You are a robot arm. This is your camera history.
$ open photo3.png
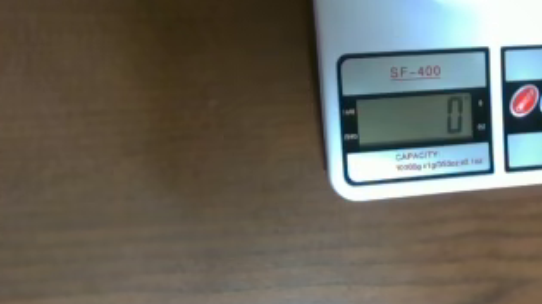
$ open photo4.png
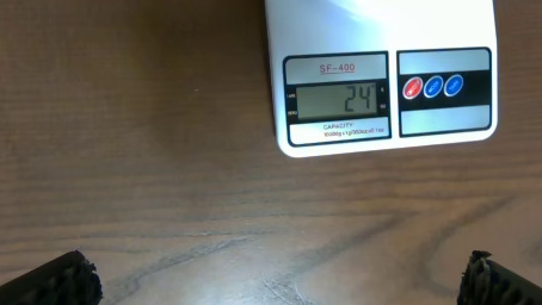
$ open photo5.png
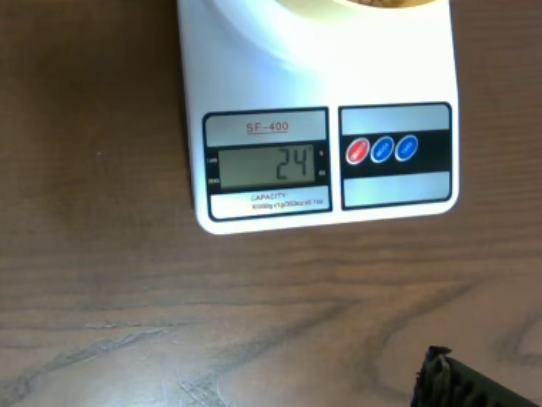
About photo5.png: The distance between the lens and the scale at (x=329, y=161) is 10.1 inches.
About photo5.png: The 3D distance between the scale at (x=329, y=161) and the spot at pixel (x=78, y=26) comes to 6.0 inches.
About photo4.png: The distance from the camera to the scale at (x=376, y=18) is 9.1 inches.
